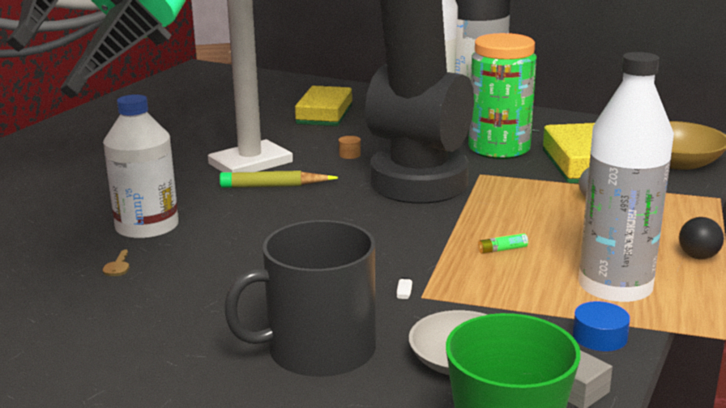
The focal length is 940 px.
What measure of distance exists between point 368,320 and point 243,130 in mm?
457

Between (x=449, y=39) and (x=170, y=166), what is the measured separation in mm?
382

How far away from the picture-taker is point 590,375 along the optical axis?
71.4 centimetres

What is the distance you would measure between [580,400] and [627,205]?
7.76 inches

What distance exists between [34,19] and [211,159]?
57.8 centimetres

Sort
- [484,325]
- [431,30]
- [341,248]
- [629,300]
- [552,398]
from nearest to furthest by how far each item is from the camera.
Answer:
[552,398], [484,325], [341,248], [629,300], [431,30]

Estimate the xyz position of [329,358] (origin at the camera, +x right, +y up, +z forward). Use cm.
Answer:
(-2.7, -12.5, 75.6)

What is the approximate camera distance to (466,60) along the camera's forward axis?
1242 mm

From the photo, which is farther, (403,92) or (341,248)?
(403,92)

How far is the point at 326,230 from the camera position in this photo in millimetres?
806

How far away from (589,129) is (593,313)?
0.437 metres

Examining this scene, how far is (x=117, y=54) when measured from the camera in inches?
25.44

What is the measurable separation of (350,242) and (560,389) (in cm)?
25.3

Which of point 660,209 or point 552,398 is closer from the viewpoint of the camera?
point 552,398

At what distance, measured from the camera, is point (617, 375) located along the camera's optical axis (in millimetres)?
759

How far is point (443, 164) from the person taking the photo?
1.085 meters

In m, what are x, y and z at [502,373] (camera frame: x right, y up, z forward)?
(0.103, -0.125, 0.689)

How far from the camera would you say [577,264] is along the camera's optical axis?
0.932m

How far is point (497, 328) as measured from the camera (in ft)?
2.228

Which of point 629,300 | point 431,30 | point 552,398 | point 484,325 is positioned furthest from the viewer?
point 431,30

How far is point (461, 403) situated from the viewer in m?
0.633

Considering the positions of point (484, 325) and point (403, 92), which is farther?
point (403, 92)

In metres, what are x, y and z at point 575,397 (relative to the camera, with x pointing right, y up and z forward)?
(0.163, -0.149, 0.718)
